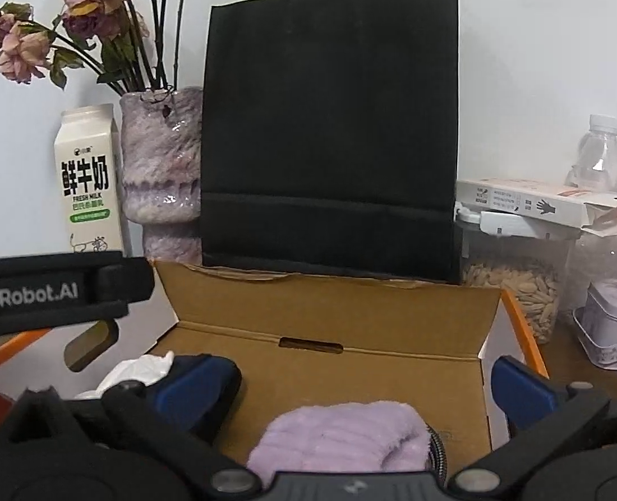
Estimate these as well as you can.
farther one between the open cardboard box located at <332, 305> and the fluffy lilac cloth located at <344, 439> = the open cardboard box
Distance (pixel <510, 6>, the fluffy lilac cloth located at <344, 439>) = 18 inches
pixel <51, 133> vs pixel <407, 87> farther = pixel <51, 133>
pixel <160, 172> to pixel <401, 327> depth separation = 3 inches
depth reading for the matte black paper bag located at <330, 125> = 14 inches
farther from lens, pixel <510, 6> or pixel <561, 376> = pixel <510, 6>
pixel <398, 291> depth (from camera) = 13 inches
